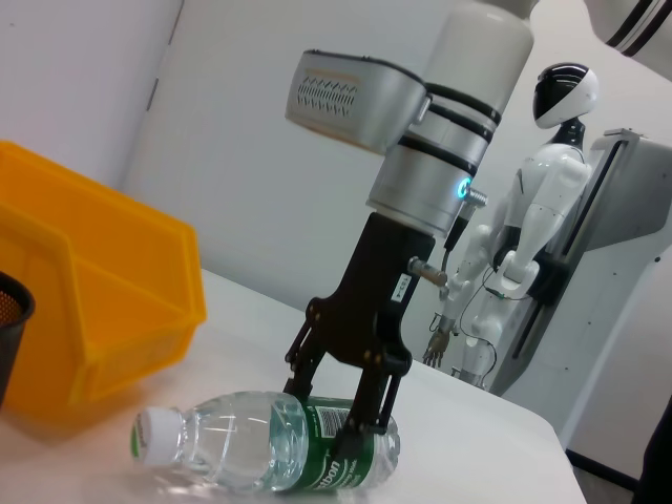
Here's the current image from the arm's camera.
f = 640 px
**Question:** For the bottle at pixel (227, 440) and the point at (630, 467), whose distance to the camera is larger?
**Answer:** It would be the point at (630, 467).

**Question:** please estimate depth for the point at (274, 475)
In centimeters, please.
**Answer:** Its depth is about 38.7 centimeters.

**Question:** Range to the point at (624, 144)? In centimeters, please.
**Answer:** It's 193.8 centimeters away.

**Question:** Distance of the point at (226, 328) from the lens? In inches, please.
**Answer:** 25.9 inches, roughly.

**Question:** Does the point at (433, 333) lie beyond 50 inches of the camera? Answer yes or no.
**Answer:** yes

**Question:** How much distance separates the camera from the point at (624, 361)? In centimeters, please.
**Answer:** The point at (624, 361) sits about 263.6 centimeters away.

